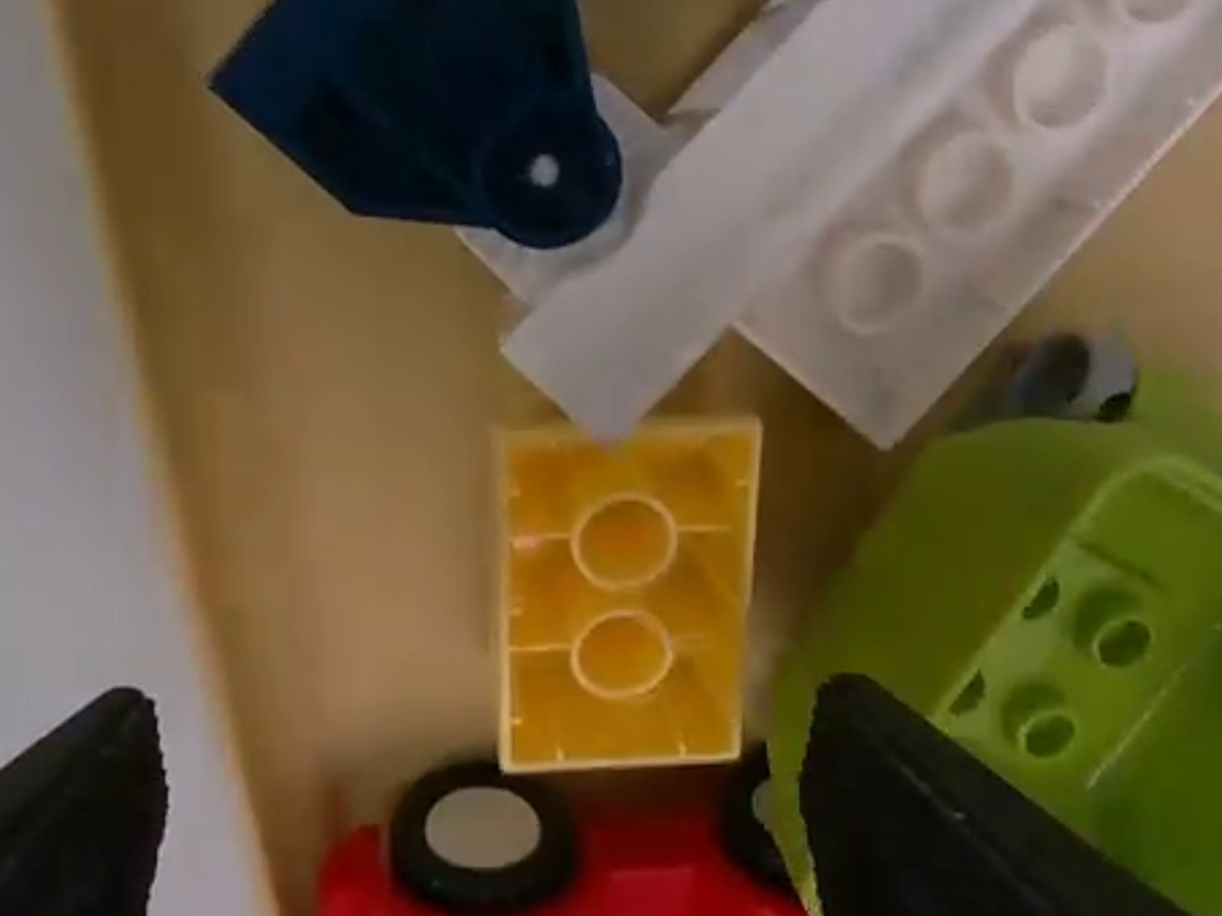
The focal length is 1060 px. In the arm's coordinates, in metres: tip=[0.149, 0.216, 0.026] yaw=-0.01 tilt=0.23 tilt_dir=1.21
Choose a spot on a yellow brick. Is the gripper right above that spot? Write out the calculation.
Yellow brick: pixel (624, 594)
Where the gripper would land: (453, 492)
Gap right in the image: about 0.021 m
Gap up in the image: about -0.008 m
Image right, in the arm's axes = (cos(yaw), sin(yaw)) = (cos(-0.01), sin(-0.01)) = (1.000, -0.010)
Image up, in the arm's axes = (-sin(yaw), cos(yaw)) = (0.010, 1.000)
Move = gap right * image right + gap up * image up = 0.021 * (1.000, -0.010) + (-0.008) * (0.010, 1.000) = (0.021, -0.008) m
New position = tip + move = (0.149, 0.216) + (0.021, -0.008) = (0.170, 0.208) m
Distance to move = sqrt(0.021^2 + (-0.008)^2) = 0.022 m
Lined up (within 0.02 m)? 0.022 >= 0.02, so no
